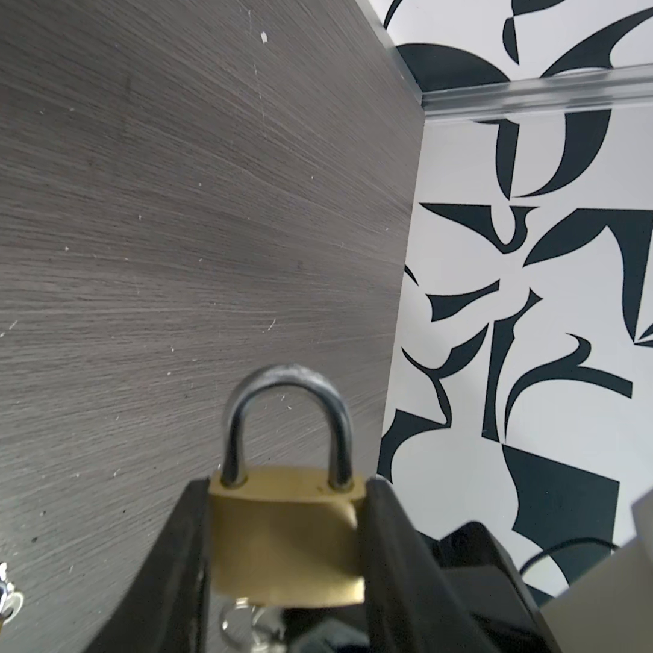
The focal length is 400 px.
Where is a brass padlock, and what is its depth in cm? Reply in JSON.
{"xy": [283, 513], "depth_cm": 8.1}
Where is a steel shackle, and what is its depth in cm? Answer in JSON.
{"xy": [283, 375], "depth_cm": 8.5}
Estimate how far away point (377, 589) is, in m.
0.077
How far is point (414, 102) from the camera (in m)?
0.583
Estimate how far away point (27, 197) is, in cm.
18.3
